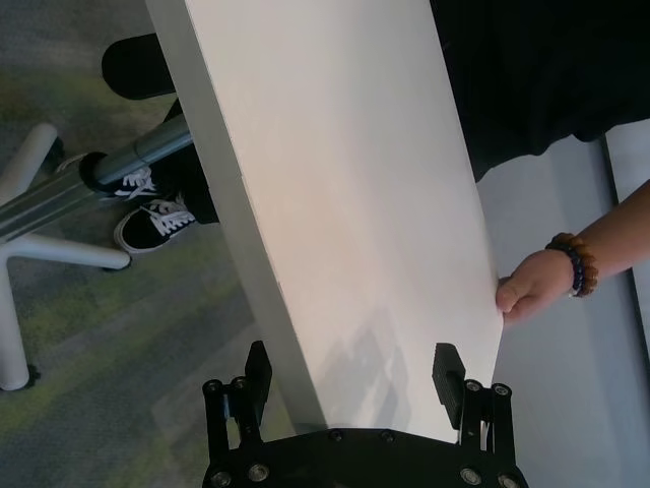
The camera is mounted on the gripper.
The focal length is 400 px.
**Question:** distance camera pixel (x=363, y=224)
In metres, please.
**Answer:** It's roughly 0.187 m from the lens.

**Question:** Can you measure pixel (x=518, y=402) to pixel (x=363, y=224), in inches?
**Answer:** 62.4 in

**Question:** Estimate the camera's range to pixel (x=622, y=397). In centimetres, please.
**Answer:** I'd estimate 129.7 cm.

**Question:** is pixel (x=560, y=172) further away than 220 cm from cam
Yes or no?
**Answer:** no

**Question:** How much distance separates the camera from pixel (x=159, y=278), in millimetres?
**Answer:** Approximately 997 mm.

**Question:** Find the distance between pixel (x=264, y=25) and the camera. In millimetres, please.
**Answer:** 153 mm, roughly.

